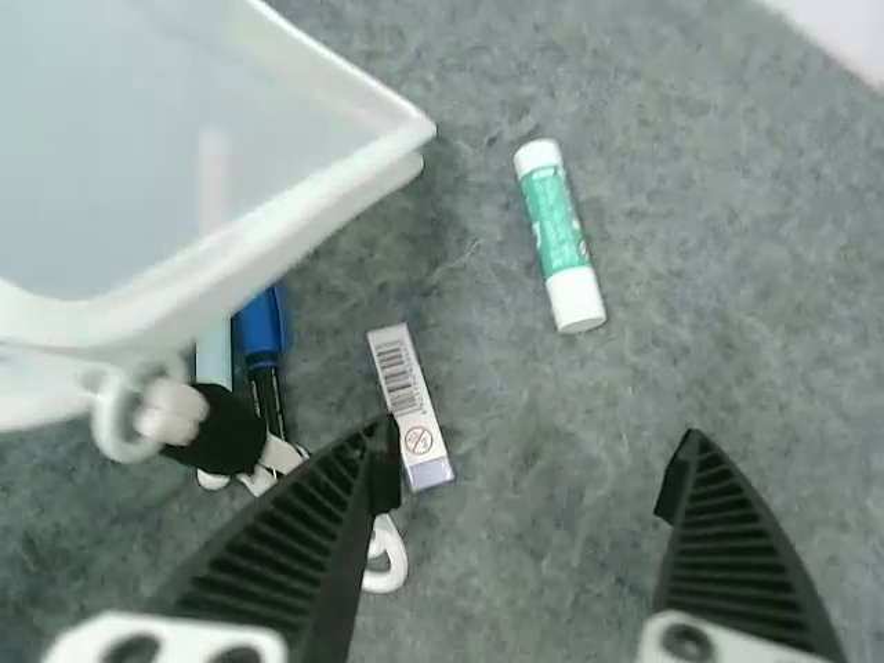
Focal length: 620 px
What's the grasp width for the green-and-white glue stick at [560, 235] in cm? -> Around 1.9 cm, I'd say.
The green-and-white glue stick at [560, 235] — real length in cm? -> Around 8.5 cm long.
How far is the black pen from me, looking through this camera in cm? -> Around 22.9 cm.
